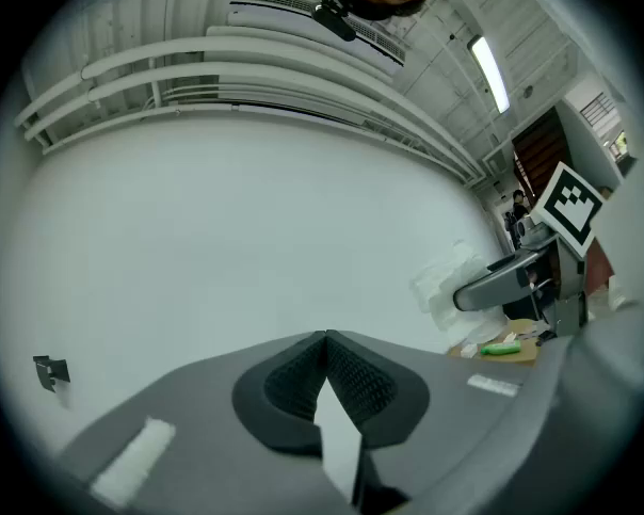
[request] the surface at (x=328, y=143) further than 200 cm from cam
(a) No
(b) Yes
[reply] a
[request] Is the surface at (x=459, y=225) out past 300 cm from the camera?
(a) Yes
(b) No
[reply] b
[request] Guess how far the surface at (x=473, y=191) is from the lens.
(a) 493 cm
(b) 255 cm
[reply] b
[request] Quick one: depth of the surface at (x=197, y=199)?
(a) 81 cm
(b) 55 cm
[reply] b
